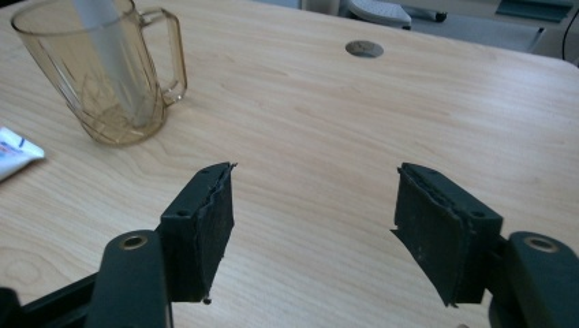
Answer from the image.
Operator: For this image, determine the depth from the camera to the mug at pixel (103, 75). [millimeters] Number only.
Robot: 212
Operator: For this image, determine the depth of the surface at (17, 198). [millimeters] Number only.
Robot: 219
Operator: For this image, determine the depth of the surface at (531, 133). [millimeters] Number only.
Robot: 276
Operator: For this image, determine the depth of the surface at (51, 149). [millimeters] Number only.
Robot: 255
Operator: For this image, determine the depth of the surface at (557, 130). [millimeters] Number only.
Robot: 280
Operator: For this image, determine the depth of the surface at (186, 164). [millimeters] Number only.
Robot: 245
